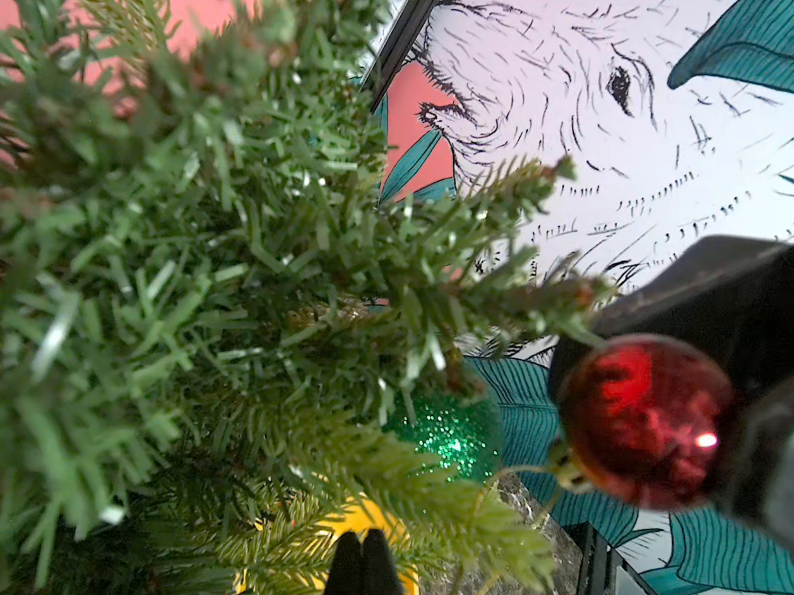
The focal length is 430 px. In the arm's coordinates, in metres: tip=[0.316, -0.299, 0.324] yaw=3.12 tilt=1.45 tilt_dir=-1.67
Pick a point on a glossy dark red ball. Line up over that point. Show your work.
Glossy dark red ball: pixel (647, 395)
Going straight down, the gripper lands at: (362, 552)
Offset right in the image ≈ 0.013 m
Offset up in the image ≈ -0.002 m
Image right, in the arm's axes = (cos(yaw), sin(yaw)) = (cos(3.12), sin(3.12)) = (-1.000, 0.022)
Image up, in the arm's axes = (-sin(yaw), cos(yaw)) = (-0.022, -1.000)
Move = offset right × image right + offset up × image up = 0.013 × (-1.000, 0.022) + (-0.002) × (-0.022, -1.000) = (-0.013, 0.002) m
Target = tip + move = (0.316, -0.299) + (-0.013, 0.002) = (0.303, -0.297) m
Distance to move = √((-0.013)² + 0.002²) = 0.013 m
Lined up to begin with (within 0.02 m)? 0.013 < 0.02, so yes
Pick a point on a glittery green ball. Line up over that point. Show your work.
Glittery green ball: pixel (470, 424)
Going straight down, the gripper lands at: (362, 552)
Offset right in the image ≈ 0.034 m
Offset up in the image ≈ 0.043 m
Image right, in the arm's axes = (cos(yaw), sin(yaw)) = (cos(3.12), sin(3.12)) = (-1.000, 0.022)
Image up, in the arm's axes = (-sin(yaw), cos(yaw)) = (-0.022, -1.000)
Move = offset right × image right + offset up × image up = 0.034 × (-1.000, 0.022) + 0.043 × (-0.022, -1.000) = (-0.035, -0.042) m
Target = tip + move = (0.316, -0.299) + (-0.035, -0.042) = (0.281, -0.341) m
Distance to move = √((-0.035)² + (-0.042)²) = 0.055 m
Lined up to begin with (within 0.02 m)? 0.055 ≥ 0.02, so no
